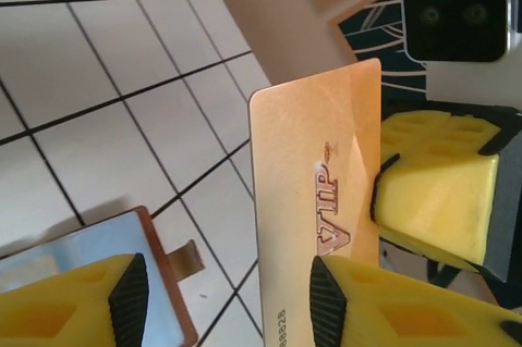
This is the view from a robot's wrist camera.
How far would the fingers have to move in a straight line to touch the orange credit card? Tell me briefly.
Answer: 4.0 cm away.
